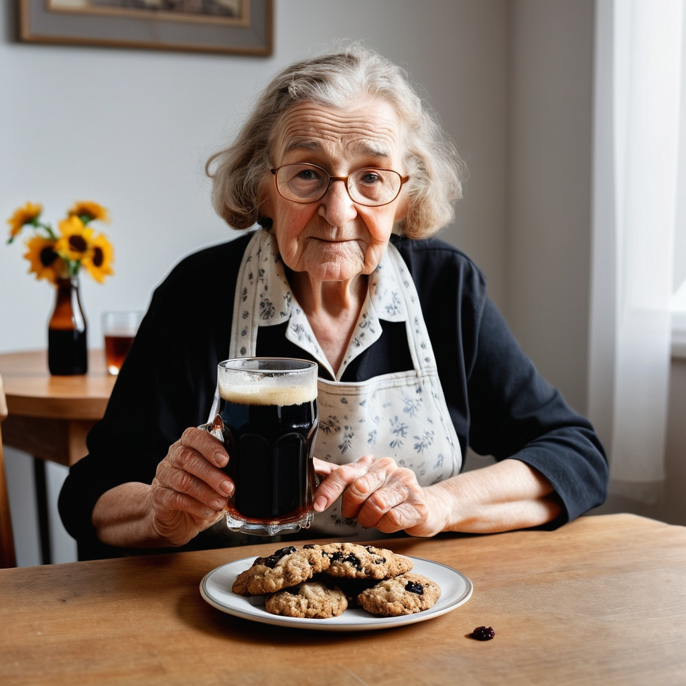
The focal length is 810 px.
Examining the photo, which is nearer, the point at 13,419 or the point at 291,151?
the point at 291,151

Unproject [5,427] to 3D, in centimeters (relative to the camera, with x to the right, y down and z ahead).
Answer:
(-99, 25, 237)

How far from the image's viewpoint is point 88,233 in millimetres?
2303

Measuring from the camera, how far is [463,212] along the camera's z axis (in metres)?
3.26

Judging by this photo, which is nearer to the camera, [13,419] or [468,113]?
[13,419]

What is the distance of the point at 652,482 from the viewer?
221cm

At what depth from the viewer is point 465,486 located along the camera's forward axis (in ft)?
4.17

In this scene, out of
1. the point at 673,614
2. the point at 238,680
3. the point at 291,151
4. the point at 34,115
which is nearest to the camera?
the point at 238,680

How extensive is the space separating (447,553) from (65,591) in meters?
0.50

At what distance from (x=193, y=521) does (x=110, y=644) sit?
307 millimetres

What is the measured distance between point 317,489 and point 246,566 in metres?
0.13

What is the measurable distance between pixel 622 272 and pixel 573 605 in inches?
60.7

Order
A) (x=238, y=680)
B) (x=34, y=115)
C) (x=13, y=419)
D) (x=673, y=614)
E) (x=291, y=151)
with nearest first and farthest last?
(x=238, y=680)
(x=673, y=614)
(x=291, y=151)
(x=13, y=419)
(x=34, y=115)

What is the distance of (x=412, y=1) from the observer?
10.3ft

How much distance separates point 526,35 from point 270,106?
202 cm

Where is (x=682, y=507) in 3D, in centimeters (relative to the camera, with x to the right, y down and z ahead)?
(94, 45, 222)

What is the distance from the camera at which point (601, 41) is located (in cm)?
232

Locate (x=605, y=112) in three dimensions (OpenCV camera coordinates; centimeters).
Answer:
(76, -67, 233)

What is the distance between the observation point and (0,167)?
9.29 ft

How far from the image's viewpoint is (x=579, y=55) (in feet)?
8.98

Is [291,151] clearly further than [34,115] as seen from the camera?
No

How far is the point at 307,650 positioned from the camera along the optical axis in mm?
799

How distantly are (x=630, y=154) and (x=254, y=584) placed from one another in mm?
1770
